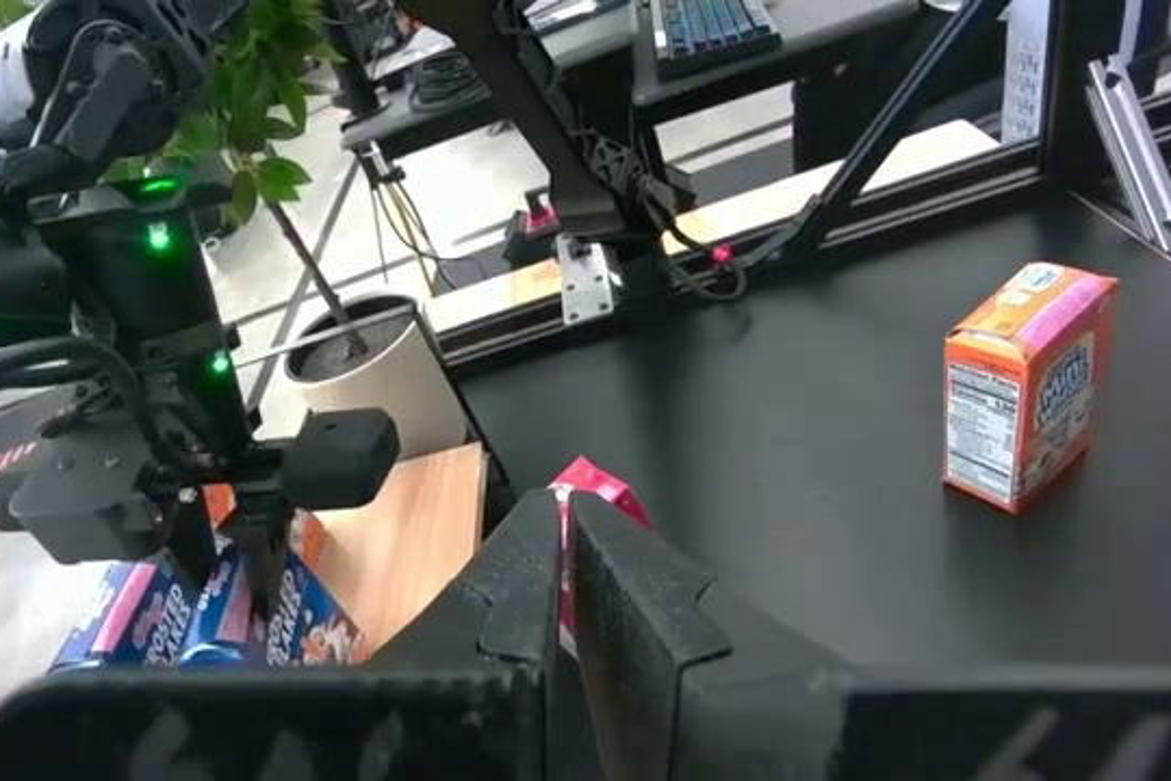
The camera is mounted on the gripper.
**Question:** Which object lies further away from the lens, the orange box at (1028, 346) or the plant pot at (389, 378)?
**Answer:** The plant pot.

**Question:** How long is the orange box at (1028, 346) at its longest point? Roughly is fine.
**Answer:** Roughly 14 cm.

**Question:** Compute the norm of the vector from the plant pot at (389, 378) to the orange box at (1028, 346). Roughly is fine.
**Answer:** Roughly 40 cm.

